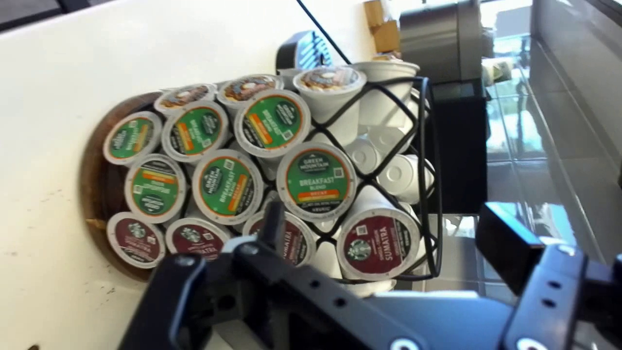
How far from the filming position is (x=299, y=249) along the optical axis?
235 millimetres

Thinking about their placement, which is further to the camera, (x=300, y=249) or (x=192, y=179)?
(x=192, y=179)

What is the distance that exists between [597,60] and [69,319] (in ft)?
4.054

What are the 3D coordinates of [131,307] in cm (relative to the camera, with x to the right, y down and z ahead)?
(-16.9, 12.2, 33.1)

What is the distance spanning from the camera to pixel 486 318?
0.088 metres

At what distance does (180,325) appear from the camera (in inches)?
3.25

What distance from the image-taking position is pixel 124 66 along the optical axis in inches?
13.06

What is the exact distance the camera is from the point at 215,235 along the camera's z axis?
0.818 feet

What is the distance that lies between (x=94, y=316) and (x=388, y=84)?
29.9 cm

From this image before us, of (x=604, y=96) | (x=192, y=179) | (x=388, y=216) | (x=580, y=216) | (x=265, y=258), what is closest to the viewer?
(x=265, y=258)

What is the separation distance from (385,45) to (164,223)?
1.268 metres

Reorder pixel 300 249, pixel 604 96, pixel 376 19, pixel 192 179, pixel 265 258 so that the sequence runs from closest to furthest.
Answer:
pixel 265 258 < pixel 300 249 < pixel 192 179 < pixel 604 96 < pixel 376 19

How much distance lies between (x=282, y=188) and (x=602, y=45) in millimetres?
1089

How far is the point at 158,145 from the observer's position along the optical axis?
0.877 feet

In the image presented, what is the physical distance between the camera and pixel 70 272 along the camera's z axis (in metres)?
0.281

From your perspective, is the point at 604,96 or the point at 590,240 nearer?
the point at 590,240

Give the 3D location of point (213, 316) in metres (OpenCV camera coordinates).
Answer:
(-0.032, 0.044, 0.113)

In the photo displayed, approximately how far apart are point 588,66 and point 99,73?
122.3cm

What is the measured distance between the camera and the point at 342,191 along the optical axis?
0.703 feet

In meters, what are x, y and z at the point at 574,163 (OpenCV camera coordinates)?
(0.642, -0.031, 0.880)

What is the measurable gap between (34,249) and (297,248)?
0.631 ft

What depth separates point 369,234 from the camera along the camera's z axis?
215 mm

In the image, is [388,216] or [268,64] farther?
[268,64]
